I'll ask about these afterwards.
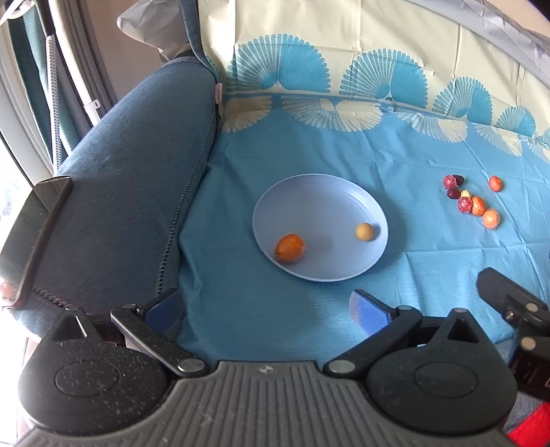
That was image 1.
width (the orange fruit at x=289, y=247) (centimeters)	3.7
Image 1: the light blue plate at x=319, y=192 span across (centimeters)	20.0
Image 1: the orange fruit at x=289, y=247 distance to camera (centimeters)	33.2
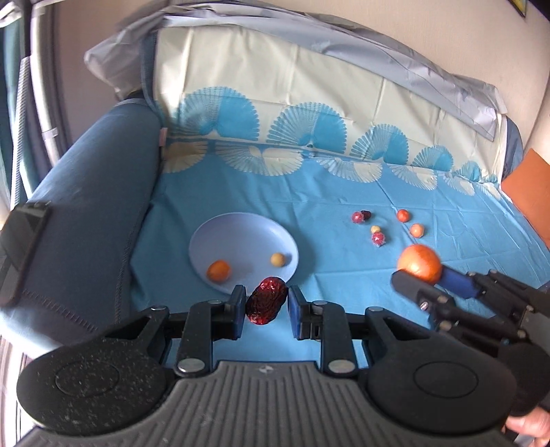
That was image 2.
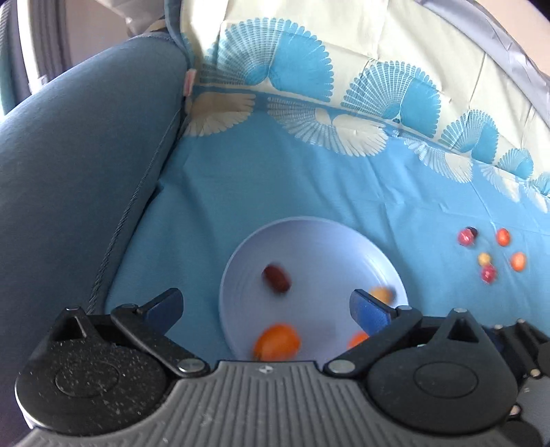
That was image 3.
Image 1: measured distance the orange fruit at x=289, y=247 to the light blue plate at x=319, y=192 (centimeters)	13.5
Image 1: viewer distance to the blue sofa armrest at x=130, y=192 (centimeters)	27.2
